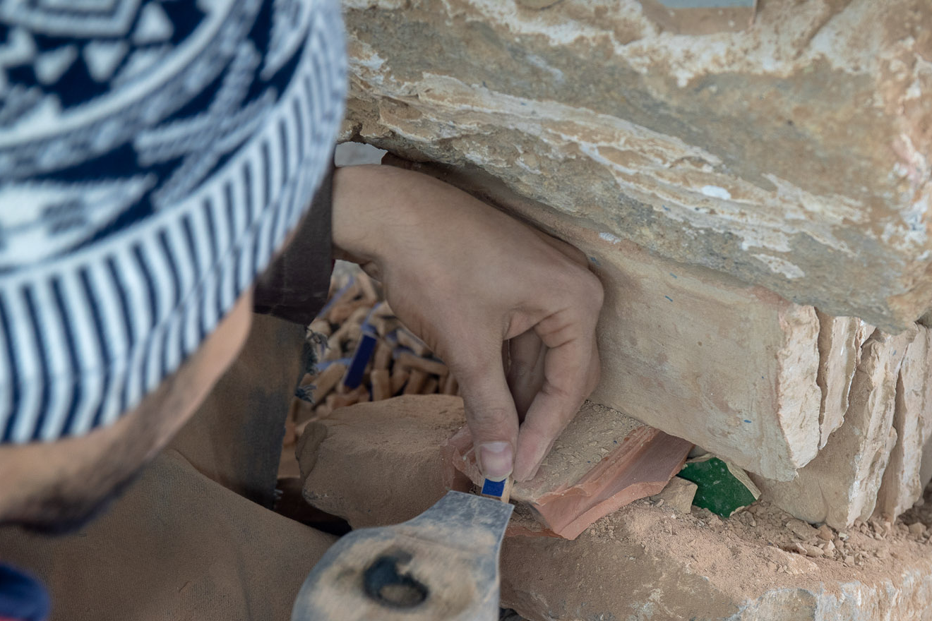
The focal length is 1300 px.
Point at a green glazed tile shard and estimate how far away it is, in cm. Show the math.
Location: (719, 485)
Edge pixels: (684, 465), (751, 504)
Size in pixels = √((751 − 684)² + (504 − 465)²) = 78 px
Real size ≈ 4.2 cm
Distance = focal length × real size ÷ size in pixels = 1300 × 4.2 ÷ 78 = 70.0 cm
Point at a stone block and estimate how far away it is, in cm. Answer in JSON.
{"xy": [707, 565], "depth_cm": 67.0}
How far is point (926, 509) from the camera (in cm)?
75.1
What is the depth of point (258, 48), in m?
0.39
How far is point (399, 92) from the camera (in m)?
0.61
